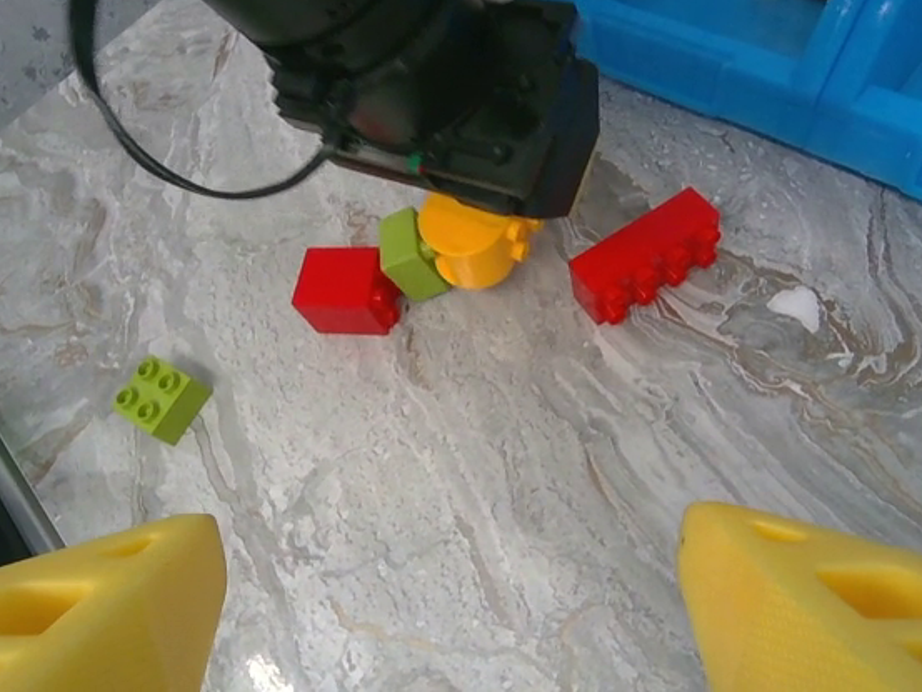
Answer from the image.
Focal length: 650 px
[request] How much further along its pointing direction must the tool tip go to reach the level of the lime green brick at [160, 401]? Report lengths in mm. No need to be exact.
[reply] Approximately 188 mm.
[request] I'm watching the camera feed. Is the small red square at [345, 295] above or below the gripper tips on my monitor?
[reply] Above.
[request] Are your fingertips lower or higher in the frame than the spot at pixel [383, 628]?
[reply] Higher.
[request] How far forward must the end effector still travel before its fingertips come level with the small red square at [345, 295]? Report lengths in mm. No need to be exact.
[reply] Approximately 197 mm.
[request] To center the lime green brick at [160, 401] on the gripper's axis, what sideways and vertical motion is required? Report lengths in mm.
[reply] Left: 134 mm, then down: 106 mm.
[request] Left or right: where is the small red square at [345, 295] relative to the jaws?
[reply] Left.
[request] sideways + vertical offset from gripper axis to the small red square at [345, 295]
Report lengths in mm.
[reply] Left: 44 mm, then down: 55 mm.
